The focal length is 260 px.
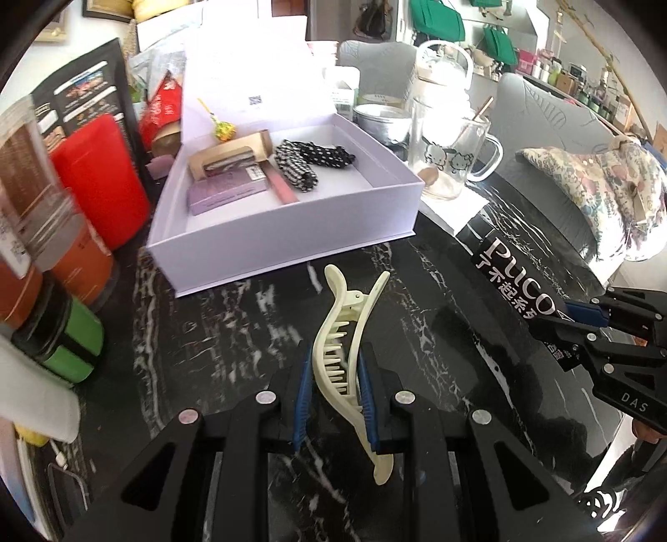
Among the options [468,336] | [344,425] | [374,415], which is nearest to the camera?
[374,415]

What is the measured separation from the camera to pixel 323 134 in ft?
1.093

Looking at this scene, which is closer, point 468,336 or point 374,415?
point 374,415

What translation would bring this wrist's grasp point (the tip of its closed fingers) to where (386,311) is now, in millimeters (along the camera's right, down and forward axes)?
(40, -14, 53)

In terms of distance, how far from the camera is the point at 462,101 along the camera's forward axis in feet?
0.956

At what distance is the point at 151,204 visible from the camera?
0.276 m

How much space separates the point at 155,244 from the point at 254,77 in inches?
12.77

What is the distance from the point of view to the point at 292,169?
0.858ft

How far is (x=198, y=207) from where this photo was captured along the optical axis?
0.796 feet

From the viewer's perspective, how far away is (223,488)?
1.63 inches

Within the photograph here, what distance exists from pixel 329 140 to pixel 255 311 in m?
0.288

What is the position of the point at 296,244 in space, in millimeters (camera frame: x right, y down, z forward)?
(-27, -29, 194)

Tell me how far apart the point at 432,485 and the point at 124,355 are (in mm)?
224

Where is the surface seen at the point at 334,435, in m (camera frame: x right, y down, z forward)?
(0.001, 0.090, 0.132)

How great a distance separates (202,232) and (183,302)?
0.070 metres

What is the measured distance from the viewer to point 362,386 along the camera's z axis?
0.095 metres

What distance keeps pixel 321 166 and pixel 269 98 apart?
13.9cm

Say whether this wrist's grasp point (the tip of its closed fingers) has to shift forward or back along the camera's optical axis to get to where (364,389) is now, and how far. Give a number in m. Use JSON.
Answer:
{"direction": "back", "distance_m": 0.040}

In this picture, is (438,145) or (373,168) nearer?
(438,145)

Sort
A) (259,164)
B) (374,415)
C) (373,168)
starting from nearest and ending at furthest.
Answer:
(374,415) < (373,168) < (259,164)

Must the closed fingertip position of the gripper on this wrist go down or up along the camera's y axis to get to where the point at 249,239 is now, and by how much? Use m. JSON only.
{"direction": "up", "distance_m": 0.065}

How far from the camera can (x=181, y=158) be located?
0.807 ft

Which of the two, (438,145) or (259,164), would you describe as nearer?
(438,145)

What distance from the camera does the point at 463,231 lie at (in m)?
0.240

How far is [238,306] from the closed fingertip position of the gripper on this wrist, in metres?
0.091

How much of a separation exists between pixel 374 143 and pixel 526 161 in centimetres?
37.2

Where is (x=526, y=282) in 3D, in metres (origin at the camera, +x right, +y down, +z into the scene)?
(0.126, 0.000, 0.131)
